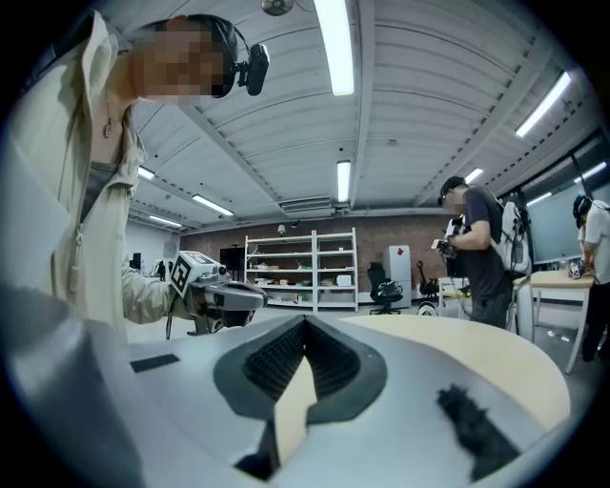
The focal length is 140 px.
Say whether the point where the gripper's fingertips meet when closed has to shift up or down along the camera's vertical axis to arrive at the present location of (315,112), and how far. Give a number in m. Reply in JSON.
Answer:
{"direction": "up", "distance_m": 1.724}

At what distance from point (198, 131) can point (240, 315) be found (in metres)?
2.343

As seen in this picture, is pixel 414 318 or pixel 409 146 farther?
pixel 409 146

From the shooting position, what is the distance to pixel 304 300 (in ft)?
12.160

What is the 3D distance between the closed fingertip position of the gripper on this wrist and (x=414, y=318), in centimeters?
86.7

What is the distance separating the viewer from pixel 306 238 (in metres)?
3.750

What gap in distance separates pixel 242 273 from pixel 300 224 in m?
2.331

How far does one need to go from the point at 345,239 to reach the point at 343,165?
2335 mm

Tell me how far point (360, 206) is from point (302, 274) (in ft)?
8.655

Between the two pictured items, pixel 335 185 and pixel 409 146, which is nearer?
pixel 409 146

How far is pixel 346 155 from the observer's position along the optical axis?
7.291 ft

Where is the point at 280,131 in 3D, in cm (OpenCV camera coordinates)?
(-37.7, -161.7, 171.8)

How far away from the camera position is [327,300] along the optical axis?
3.804 meters

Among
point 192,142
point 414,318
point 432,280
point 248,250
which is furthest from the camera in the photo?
point 248,250

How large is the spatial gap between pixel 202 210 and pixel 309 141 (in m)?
4.026

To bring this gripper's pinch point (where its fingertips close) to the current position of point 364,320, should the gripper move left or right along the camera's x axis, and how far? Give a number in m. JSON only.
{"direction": "right", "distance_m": 0.327}

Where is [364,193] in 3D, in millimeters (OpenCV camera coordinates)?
(1499, -1334, 3512)

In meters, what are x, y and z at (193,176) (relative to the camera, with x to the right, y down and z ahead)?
(-2.402, -1.445, 2.425)

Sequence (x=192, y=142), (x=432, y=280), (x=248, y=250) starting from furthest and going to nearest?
(x=248, y=250) > (x=432, y=280) > (x=192, y=142)

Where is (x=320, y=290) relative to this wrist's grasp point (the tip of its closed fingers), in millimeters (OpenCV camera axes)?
(381, 1211, 3788)

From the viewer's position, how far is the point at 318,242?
13.056 feet

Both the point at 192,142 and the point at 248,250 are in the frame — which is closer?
the point at 192,142

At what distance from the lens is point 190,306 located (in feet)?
0.675

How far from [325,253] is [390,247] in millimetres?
1593

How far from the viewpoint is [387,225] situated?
3.894m

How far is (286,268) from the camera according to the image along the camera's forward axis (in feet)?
13.608

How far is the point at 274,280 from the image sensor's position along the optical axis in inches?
157.83
